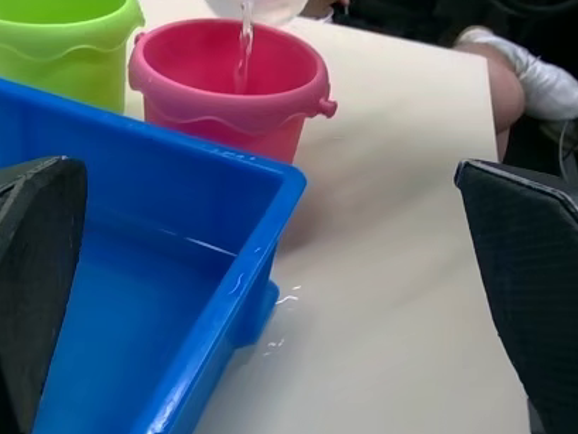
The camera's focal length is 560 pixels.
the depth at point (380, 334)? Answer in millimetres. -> Point (380, 334) sits about 288mm away.
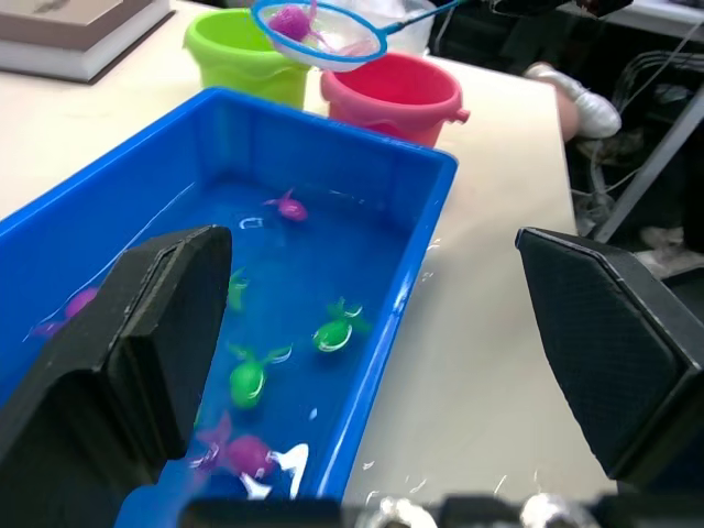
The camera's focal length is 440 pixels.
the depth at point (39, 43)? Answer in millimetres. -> Point (39, 43) sits about 431mm away.
